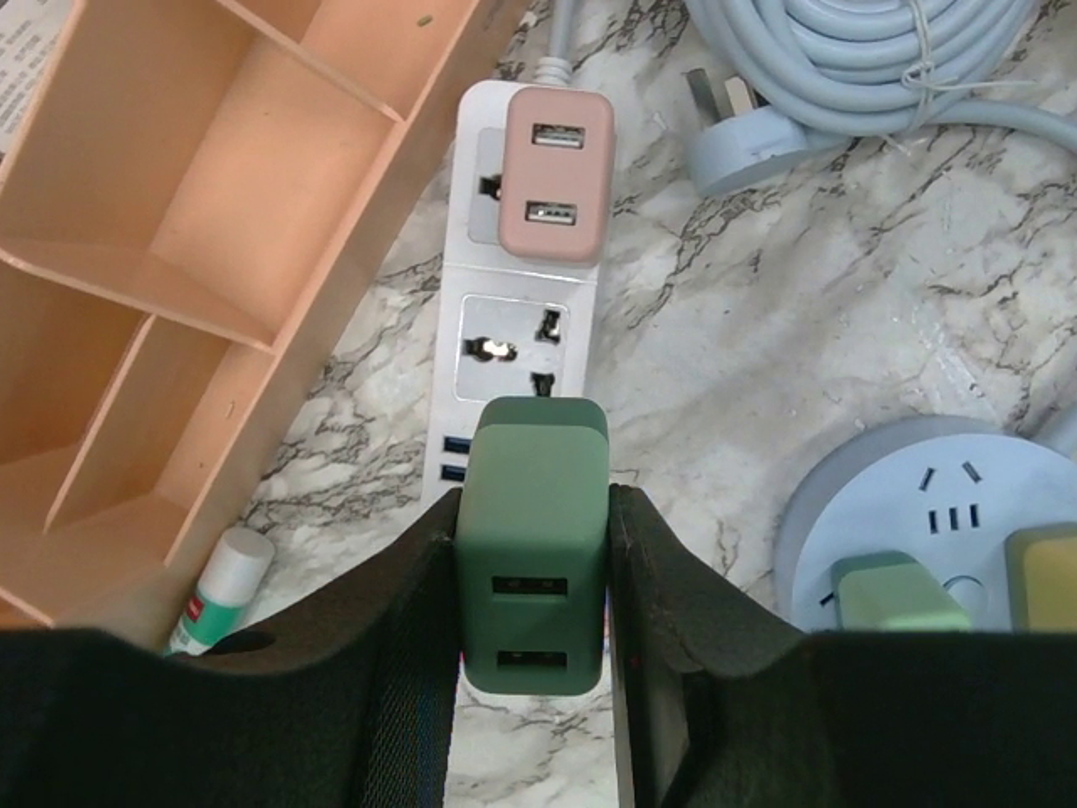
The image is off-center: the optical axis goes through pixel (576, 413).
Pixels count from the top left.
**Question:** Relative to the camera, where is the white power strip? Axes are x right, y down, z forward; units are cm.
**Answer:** -1.8, -3.4, 22.5

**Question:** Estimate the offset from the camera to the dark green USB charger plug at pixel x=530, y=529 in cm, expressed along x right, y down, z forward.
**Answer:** -0.7, 1.9, 11.8

